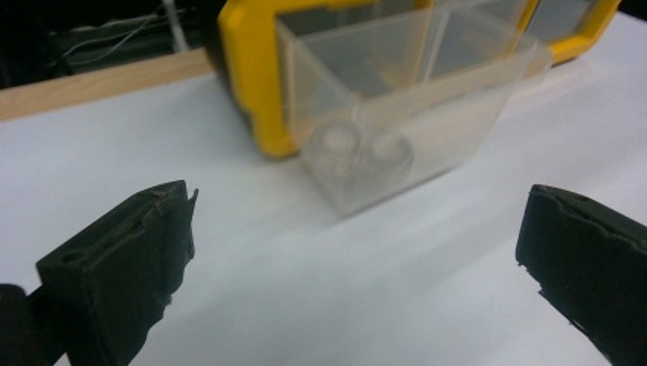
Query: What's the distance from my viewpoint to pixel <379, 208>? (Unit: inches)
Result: 9.0 inches
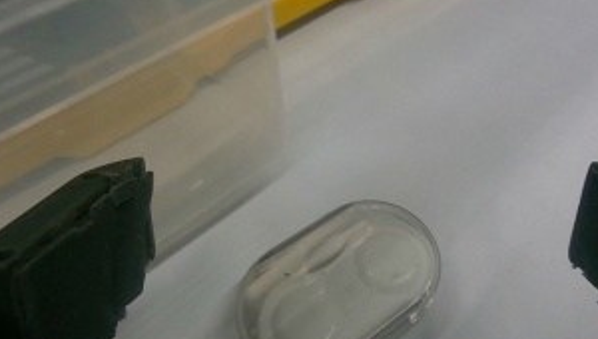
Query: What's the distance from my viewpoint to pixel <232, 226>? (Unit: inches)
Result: 6.3 inches
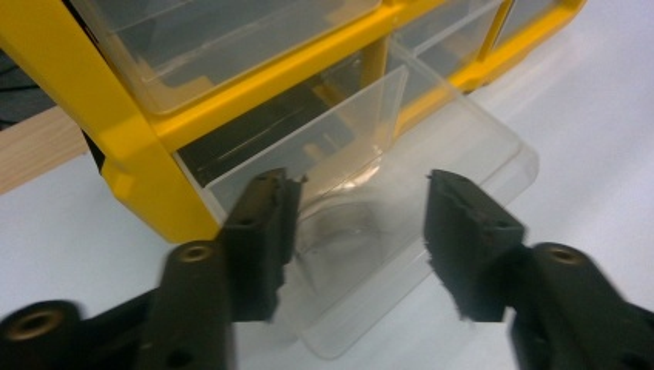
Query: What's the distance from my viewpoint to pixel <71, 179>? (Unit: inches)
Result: 10.0 inches
